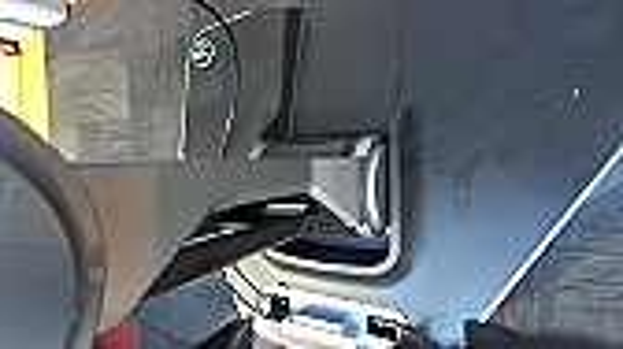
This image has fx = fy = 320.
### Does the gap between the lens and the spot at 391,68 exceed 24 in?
Nope

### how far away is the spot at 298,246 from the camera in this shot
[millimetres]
518 mm

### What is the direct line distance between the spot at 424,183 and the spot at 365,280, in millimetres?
161 mm

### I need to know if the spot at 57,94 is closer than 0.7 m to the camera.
Nope

